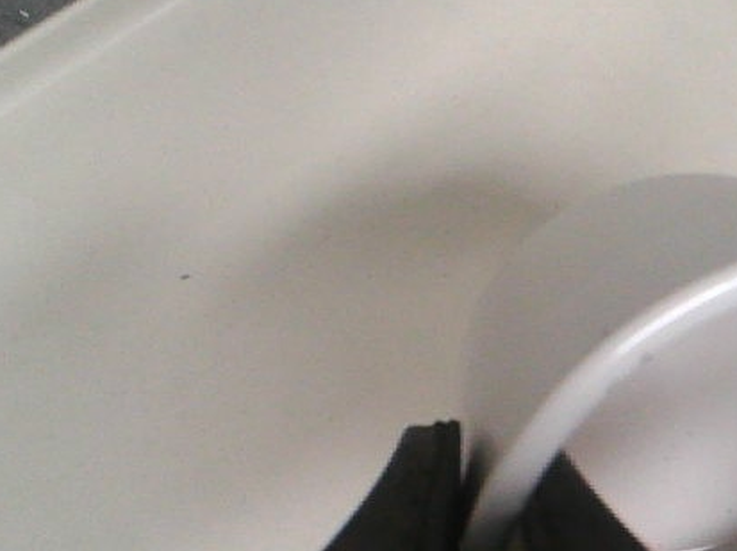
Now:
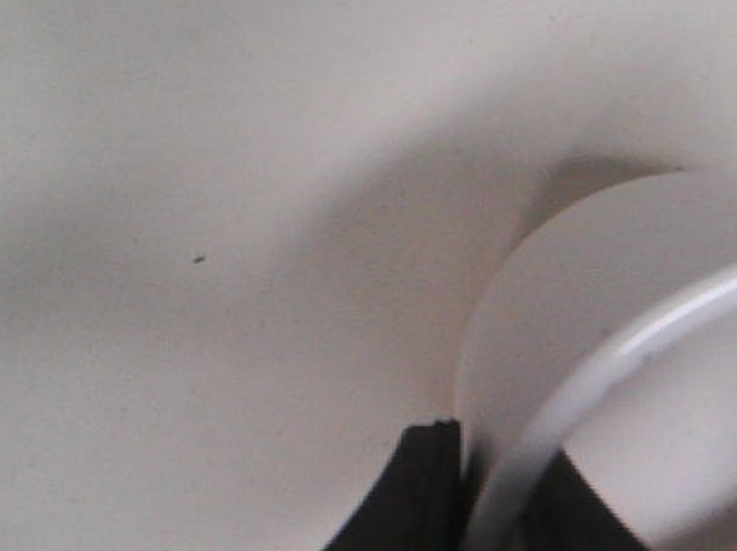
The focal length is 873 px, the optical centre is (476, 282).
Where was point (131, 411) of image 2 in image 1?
[139, 391]
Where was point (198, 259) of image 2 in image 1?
[192, 277]
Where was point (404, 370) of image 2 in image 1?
[349, 359]
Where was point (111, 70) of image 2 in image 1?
[130, 139]
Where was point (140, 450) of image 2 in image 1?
[146, 422]
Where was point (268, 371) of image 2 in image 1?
[245, 361]
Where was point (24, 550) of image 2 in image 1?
[55, 499]
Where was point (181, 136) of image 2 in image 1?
[180, 186]
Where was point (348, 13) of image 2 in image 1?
[305, 96]
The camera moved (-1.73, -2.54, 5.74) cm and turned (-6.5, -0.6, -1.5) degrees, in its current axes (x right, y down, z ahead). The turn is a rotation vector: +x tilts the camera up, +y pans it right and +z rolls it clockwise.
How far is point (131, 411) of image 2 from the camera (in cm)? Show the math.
Same point in image 1: (139, 391)
Lens distortion: small
Corrected for the turn = (139, 391) rotated by (6.5, 0.6, 1.5) degrees = (150, 283)
Shift in y = 283 − 411 = -128 px
Pixels from centre = 283 − 282 = 1 px
Depth = (focal length × move down − pixels from centre × move ahead) / shift = (873 × (-2.54) − 1 × 5.74) / (-128) = (-2217.42 − 5.74) / (-128) = -2223.16 / (-128) = 17.4 cm
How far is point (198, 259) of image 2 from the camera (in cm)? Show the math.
Same point in image 1: (192, 277)
Lens distortion: small
Corrected for the turn = (192, 277) rotated by (6.5, 0.6, 1.5) degrees = (201, 170)
Shift in y = 170 − 259 = -89 px
Pixels from centre = 170 − 282 = -112 px
Depth = (focal length × move down − pixels from centre × move ahead) / shift = (873 × (-2.54) − (-112) × 5.74) / (-89) = (-2217.42 − (-642.88)) / (-89) = -1574.54 / (-89) = 17.7 cm
